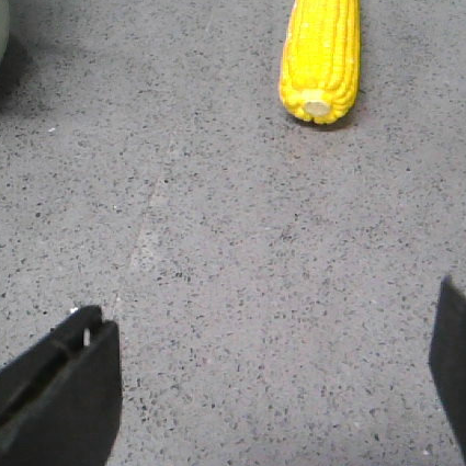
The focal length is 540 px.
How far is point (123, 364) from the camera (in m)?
0.267
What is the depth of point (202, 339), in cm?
27.4
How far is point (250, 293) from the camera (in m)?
0.290
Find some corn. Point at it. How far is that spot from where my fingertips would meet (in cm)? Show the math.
Where the fingertips would meet: at (275, 340), depth ~ 11.7 cm
Corn: at (320, 65), depth ~ 34.0 cm
Forward = object depth - fingertip depth = 34.0 - 11.7 = 22.3 cm
Right of the fingertips ~ 3.4 cm
Down from the fingertips ~ -11.2 cm
Straight-line distance = sqrt(forward**2 + right**2 + down**2) = sqrt(22.3**2 + 3.4**2 + (-11.2)**2) = 25.2 cm
